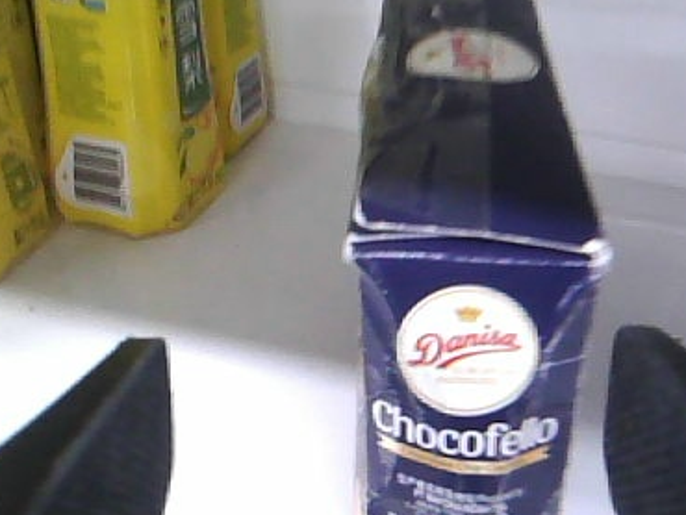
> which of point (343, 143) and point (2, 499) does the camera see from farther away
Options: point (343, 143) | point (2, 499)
point (343, 143)
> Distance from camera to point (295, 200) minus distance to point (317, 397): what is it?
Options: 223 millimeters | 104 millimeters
104 millimeters
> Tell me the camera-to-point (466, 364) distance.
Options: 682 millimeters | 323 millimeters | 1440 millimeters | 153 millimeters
153 millimeters
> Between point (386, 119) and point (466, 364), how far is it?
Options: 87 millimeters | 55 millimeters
55 millimeters
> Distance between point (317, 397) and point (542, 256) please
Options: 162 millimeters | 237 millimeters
162 millimeters
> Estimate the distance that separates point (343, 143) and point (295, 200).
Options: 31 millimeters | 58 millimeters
58 millimeters
